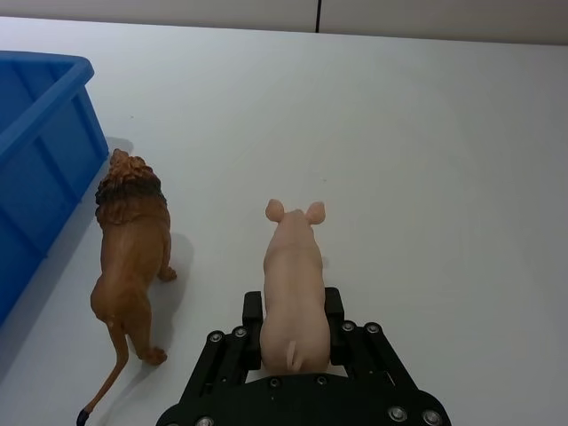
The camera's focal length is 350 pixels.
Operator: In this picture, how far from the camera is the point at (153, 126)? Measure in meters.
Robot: The camera is 0.308 m from the point at (153, 126).
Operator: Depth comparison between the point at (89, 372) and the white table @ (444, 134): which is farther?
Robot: The white table @ (444, 134), it's more distant.
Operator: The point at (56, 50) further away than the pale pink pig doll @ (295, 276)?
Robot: Yes.
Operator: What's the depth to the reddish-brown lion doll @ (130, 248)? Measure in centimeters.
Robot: That's 15.8 cm.
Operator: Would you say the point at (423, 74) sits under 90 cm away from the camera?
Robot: Yes.
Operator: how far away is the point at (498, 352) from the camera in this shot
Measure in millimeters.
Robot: I'd estimate 182 mm.
